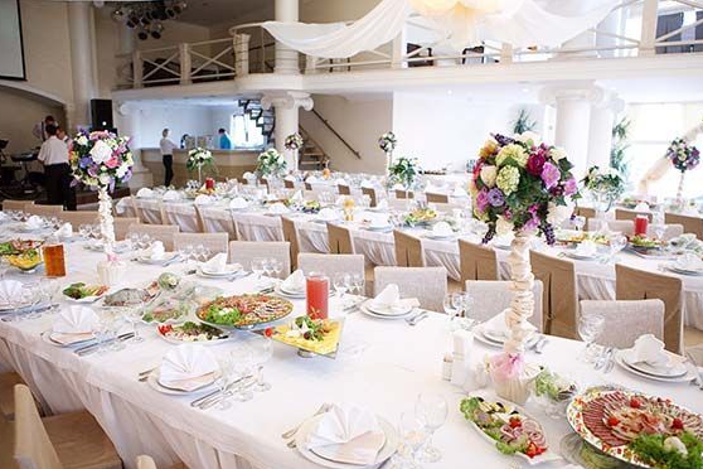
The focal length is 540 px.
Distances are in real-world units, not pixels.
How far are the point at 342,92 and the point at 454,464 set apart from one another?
487 inches

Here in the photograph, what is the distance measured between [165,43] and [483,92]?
13160 millimetres

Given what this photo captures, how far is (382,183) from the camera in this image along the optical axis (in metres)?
10.1

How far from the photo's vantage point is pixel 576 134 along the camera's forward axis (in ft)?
29.6

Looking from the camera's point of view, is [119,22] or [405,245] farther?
[119,22]

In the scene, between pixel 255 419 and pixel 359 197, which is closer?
pixel 255 419

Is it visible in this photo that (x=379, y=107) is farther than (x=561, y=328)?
Yes

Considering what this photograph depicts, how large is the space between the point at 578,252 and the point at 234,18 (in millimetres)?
18029

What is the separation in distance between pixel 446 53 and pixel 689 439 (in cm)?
1538

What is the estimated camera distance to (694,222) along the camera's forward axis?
19.8 ft

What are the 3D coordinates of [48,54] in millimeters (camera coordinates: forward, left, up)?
(15807, 8769, 5199)

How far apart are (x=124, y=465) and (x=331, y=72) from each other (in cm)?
1108

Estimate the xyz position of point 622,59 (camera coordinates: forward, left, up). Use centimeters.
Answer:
(796, -402, 258)

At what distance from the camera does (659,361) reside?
212 cm

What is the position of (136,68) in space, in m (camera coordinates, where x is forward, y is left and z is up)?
(16.32, 6.43, 4.96)

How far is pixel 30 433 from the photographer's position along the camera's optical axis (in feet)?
5.36

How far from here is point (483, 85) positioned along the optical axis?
9769mm

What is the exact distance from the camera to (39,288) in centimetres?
299

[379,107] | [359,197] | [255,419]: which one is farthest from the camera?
[379,107]

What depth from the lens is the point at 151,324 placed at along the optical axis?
2.64 meters

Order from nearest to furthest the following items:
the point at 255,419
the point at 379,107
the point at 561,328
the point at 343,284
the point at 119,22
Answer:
1. the point at 255,419
2. the point at 343,284
3. the point at 561,328
4. the point at 379,107
5. the point at 119,22

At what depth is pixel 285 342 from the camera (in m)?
2.25

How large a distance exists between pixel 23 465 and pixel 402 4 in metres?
4.18
